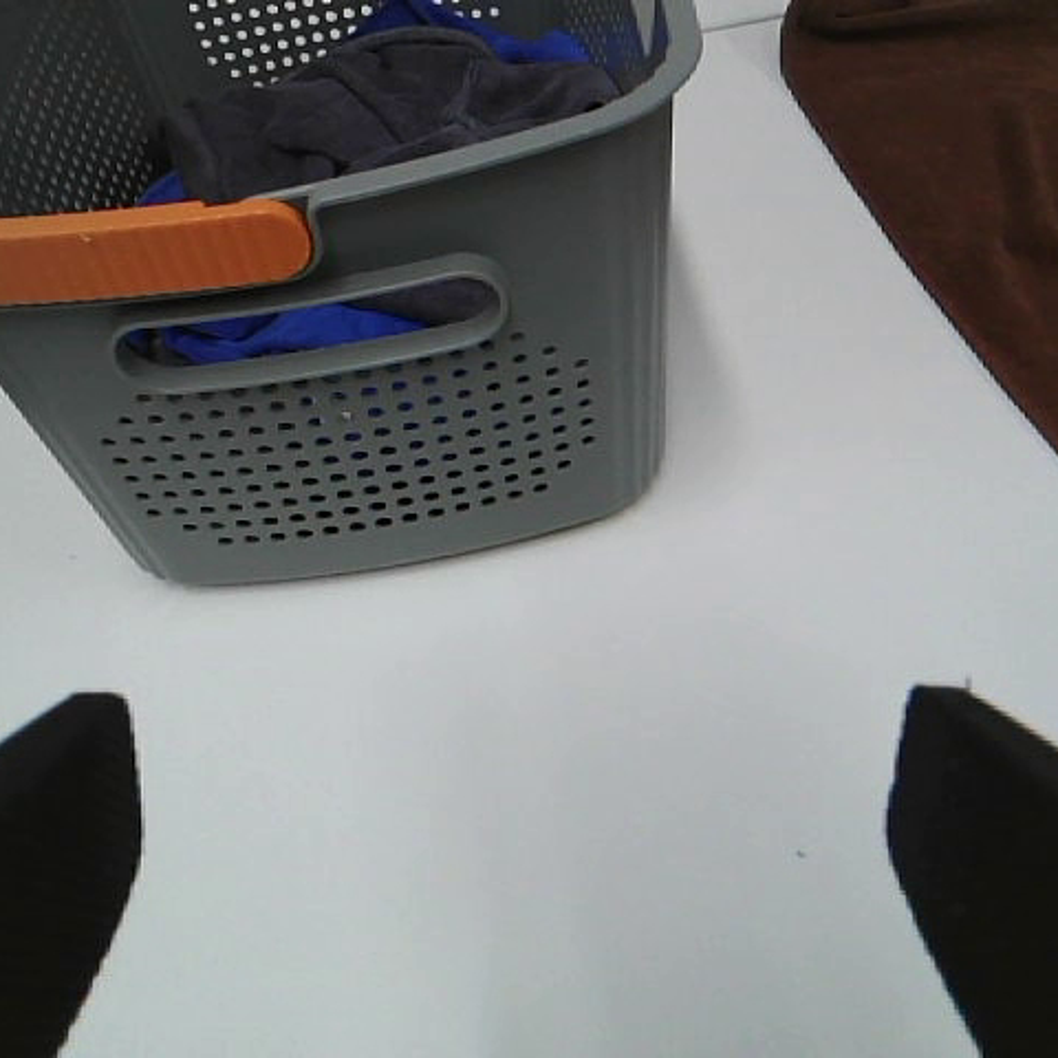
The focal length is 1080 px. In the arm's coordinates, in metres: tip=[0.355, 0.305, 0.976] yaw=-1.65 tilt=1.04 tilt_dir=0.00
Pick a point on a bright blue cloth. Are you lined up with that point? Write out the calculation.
Bright blue cloth: at (276, 336)
Where the gripper would land, going straight down: below the picture
Error right in the picture: about -0.100 m
Error up in the picture: about 0.229 m
Picture right, in the arm's axes = (cos(yaw), sin(yaw)) = (cos(-1.65), sin(-1.65)) = (-0.079, -0.997)
Picture up, in the arm's axes = (-sin(yaw), cos(yaw)) = (0.997, -0.079)
Move = error right * picture right + error up * picture up = -0.100 * (-0.079, -0.997) + 0.229 * (0.997, -0.079) = (0.236, 0.082) m
Goal = tip + move = (0.355, 0.305) + (0.236, 0.082) = (0.591, 0.387) m
Length of the move = sqrt(0.236^2 + 0.082^2) = 0.250 m
Lined up (within 0.02 m)? 0.250 >= 0.02, so no
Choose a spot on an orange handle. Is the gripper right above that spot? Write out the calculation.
Orange handle: at (54, 241)
Where the gripper would land, going straight down: below the picture
Error right in the picture: about -0.130 m
Error up in the picture: about 0.181 m
Picture right, in the arm's axes = (cos(yaw), sin(yaw)) = (cos(-1.65), sin(-1.65)) = (-0.079, -0.997)
Picture up, in the arm's axes = (-sin(yaw), cos(yaw)) = (0.997, -0.079)
Move = error right * picture right + error up * picture up = -0.130 * (-0.079, -0.997) + 0.181 * (0.997, -0.079) = (0.191, 0.115) m
Goal = tip + move = (0.355, 0.305) + (0.191, 0.115) = (0.546, 0.420) m
Length of the move = sqrt(0.191^2 + 0.115^2) = 0.223 m
Lined up (within 0.02 m)? 0.223 >= 0.02, so no
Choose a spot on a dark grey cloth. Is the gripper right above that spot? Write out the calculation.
Dark grey cloth: at (389, 111)
Where the gripper would land, going straight down: below the picture
Error right in the picture: about -0.077 m
Error up in the picture: about 0.402 m
Picture right, in the arm's axes = (cos(yaw), sin(yaw)) = (cos(-1.65), sin(-1.65)) = (-0.079, -0.997)
Picture up, in the arm's axes = (-sin(yaw), cos(yaw)) = (0.997, -0.079)
Move = error right * picture right + error up * picture up = -0.077 * (-0.079, -0.997) + 0.402 * (0.997, -0.079) = (0.407, 0.045) m
Goal = tip + move = (0.355, 0.305) + (0.407, 0.045) = (0.762, 0.350) m
Length of the move = sqrt(0.407^2 + 0.045^2) = 0.409 m
Lined up (within 0.02 m)? 0.409 >= 0.02, so no
